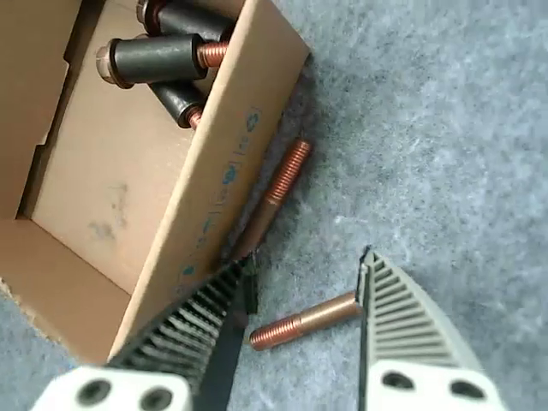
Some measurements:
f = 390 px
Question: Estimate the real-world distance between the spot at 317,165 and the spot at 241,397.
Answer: Around 11.5 centimetres

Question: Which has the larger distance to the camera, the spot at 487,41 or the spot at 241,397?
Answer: The spot at 241,397

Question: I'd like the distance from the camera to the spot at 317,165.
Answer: Around 16.5 centimetres

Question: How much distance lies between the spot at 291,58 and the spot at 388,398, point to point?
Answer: Around 12.6 centimetres

